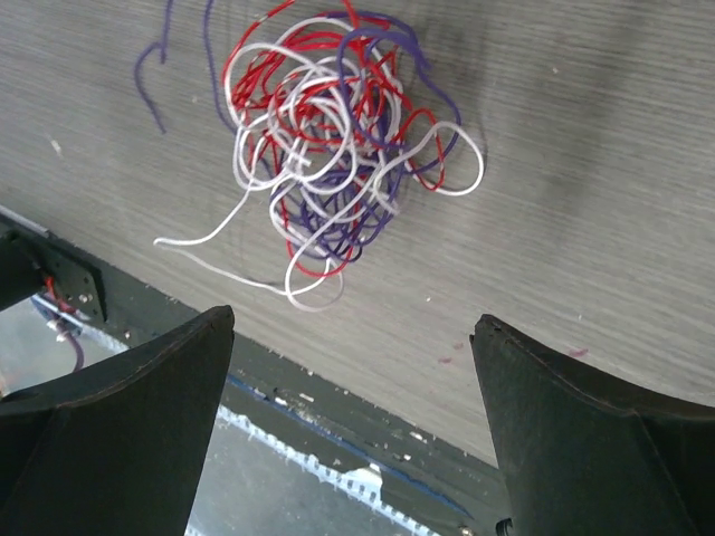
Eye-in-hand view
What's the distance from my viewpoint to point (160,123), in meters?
0.273
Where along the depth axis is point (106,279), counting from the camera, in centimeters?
40.4
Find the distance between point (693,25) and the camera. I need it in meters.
0.140
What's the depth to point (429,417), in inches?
11.4
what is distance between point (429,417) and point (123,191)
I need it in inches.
10.8
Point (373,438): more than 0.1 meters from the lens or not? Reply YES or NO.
YES.
